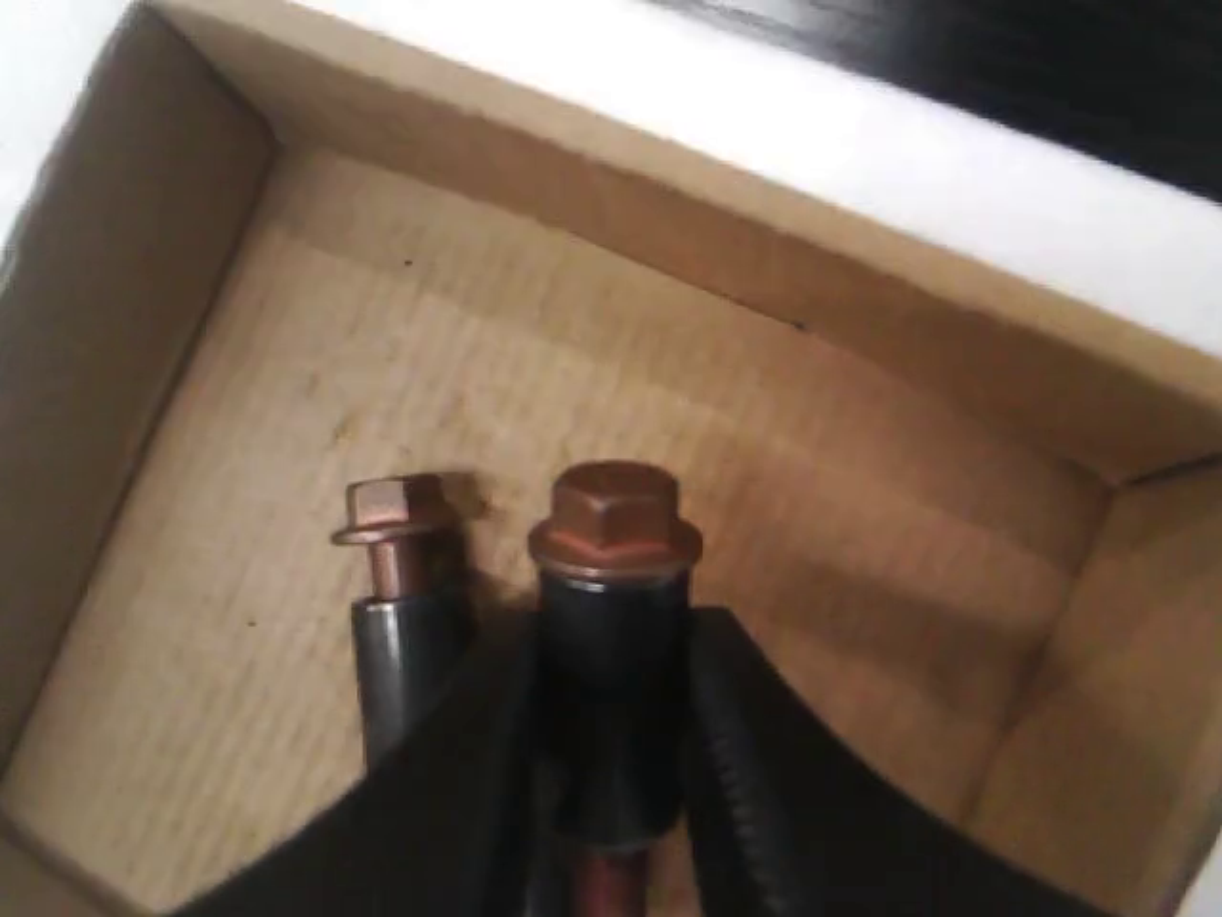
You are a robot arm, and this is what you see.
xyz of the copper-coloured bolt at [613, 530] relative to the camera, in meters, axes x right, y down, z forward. (0.000, 0.013, 0.104)
